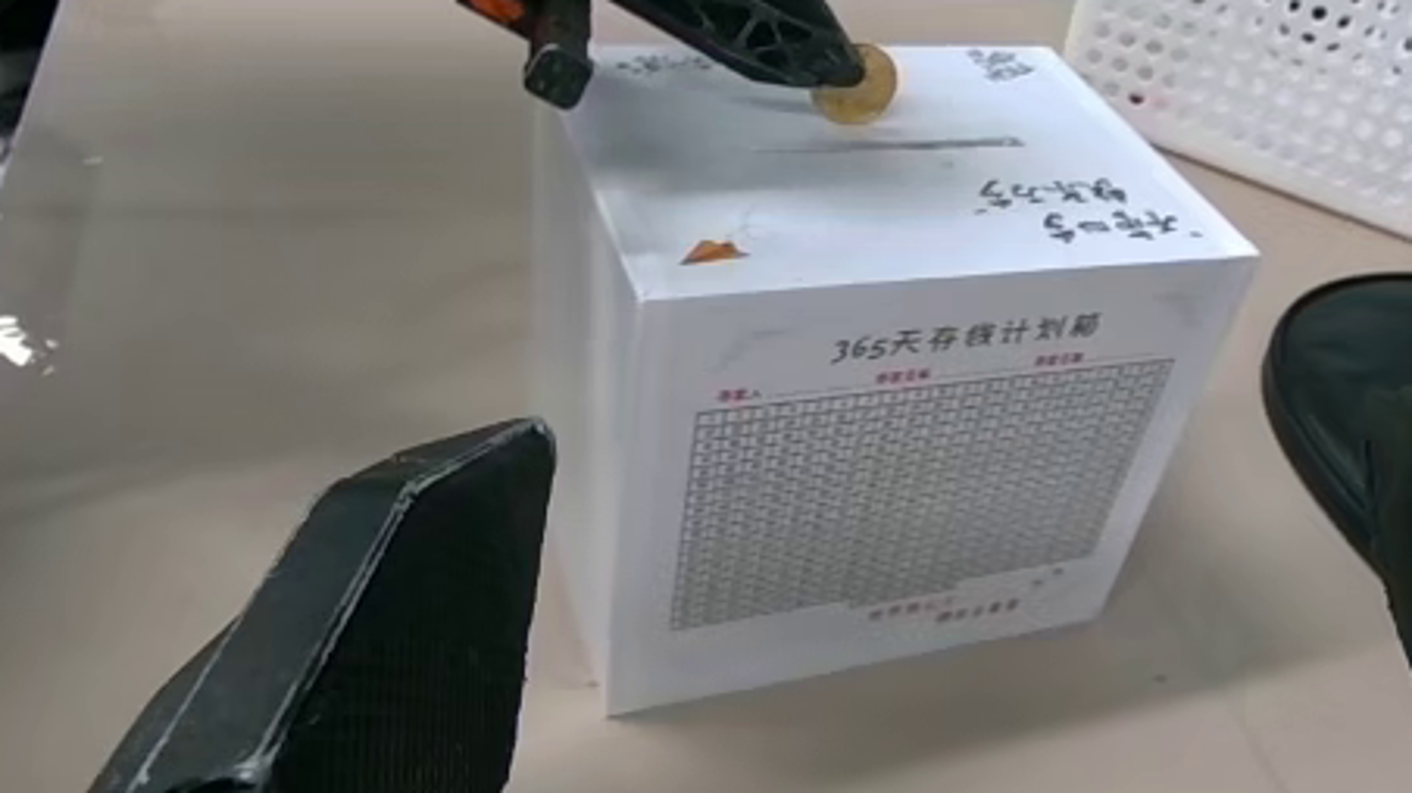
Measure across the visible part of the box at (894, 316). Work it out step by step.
Real size ~ 15.7 cm
Edge pixels: (893, 111), (898, 657)
Apparent size = sqrt((898 - 893)**2 + (657 - 111)**2) = 546 px
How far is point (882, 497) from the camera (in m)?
0.317
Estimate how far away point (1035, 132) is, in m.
0.344
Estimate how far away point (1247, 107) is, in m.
0.620
